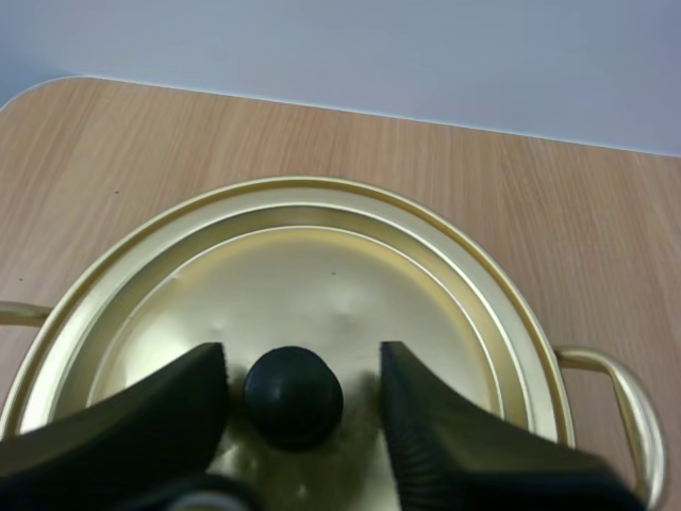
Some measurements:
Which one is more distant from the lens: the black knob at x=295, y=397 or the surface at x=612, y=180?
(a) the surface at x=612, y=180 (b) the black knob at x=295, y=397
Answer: (a) the surface at x=612, y=180
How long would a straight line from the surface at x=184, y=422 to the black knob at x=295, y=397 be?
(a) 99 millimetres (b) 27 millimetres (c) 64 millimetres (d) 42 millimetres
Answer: (b) 27 millimetres
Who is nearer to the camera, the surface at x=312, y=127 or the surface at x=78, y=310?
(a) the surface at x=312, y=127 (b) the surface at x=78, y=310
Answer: (b) the surface at x=78, y=310
